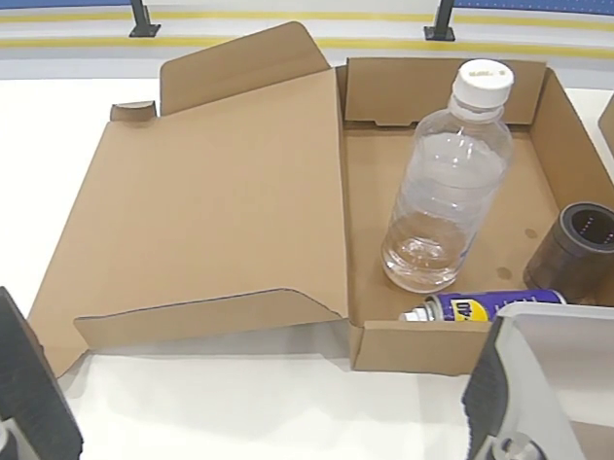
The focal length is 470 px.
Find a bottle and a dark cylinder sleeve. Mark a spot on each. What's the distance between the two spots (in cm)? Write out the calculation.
Bottle: at (460, 158), depth ≈ 28.3 cm
Dark cylinder sleeve: at (572, 258), depth ≈ 33.5 cm
Offset in the image plane ≈ 12.1 cm
Depth offset = 33.5 - 28.3 = 5.2 cm
Straight-line distance = √(offset in the image plane² + depth offset²) = √(12.1² + 5.2²) = 13.2 cm
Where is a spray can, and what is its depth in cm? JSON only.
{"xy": [447, 304], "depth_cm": 33.4}
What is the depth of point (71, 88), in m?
0.606
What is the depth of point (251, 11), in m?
2.264
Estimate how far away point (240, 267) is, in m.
0.364
